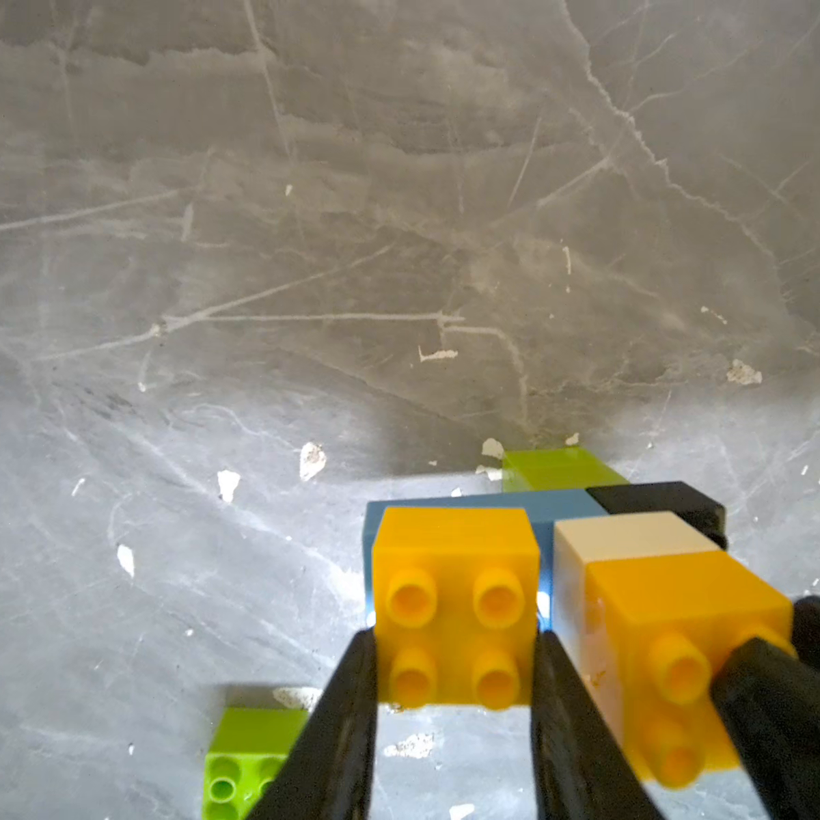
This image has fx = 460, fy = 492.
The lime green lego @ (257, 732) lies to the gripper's left.
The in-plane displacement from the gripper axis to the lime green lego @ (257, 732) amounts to 6.9cm to the left and 8.9cm down.
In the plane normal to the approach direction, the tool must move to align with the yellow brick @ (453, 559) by 0.1cm to the right and 2.5cm up.
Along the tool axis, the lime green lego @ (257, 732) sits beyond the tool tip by 3.5cm.
